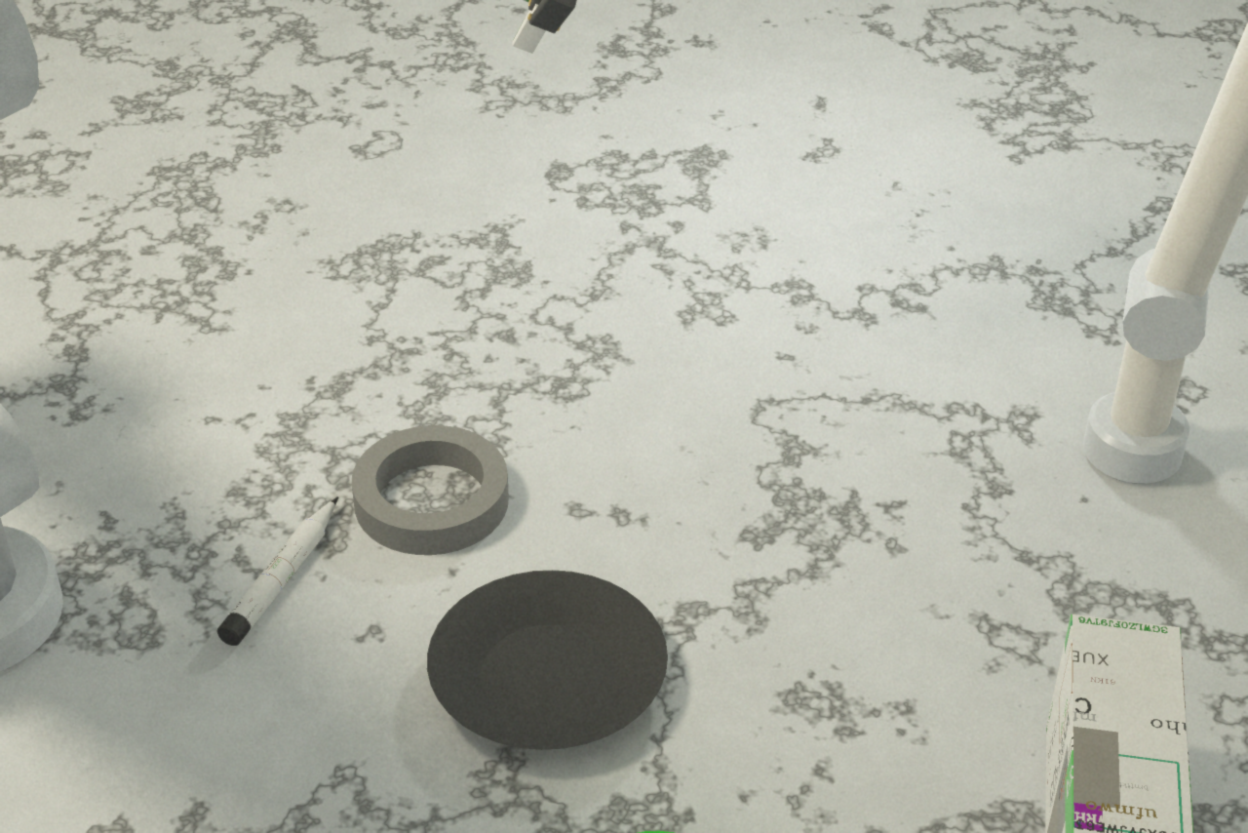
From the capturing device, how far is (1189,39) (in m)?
1.886

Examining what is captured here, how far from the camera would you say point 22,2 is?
6.348 feet

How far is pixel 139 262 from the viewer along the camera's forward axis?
63.15 inches

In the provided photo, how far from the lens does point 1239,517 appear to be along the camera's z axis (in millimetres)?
1377

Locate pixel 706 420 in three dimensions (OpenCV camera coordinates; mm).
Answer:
(62, 3, 1455)

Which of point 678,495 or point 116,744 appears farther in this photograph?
point 678,495

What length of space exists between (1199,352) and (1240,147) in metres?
0.322

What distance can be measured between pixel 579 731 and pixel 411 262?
1.738ft

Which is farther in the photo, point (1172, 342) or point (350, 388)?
point (350, 388)

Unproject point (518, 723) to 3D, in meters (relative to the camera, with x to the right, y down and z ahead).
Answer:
(-0.067, 0.193, 1.225)

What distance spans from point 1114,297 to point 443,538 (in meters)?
0.598

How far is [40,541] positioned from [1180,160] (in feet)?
3.365

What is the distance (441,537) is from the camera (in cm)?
133.7

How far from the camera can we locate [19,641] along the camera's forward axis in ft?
4.122

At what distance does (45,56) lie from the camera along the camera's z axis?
1856 mm

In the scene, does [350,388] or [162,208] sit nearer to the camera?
[350,388]

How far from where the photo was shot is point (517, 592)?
51.06 inches
